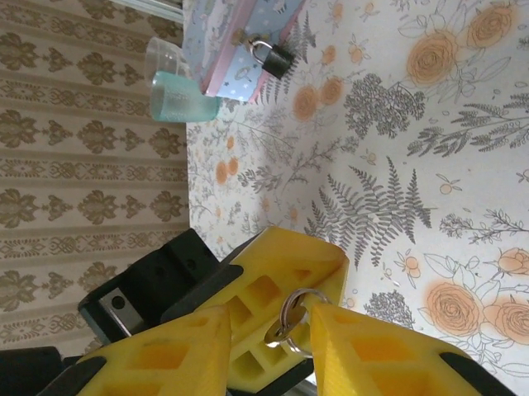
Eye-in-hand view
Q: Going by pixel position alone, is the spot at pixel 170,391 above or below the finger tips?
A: below
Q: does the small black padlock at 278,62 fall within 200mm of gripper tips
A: no
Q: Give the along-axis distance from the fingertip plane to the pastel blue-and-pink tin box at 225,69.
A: approximately 0.360m
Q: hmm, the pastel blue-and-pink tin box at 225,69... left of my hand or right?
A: left
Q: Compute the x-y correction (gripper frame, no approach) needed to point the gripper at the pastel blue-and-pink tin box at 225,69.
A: 0.050m to the left and 0.047m up
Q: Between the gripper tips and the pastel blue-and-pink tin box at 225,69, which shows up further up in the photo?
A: the pastel blue-and-pink tin box at 225,69
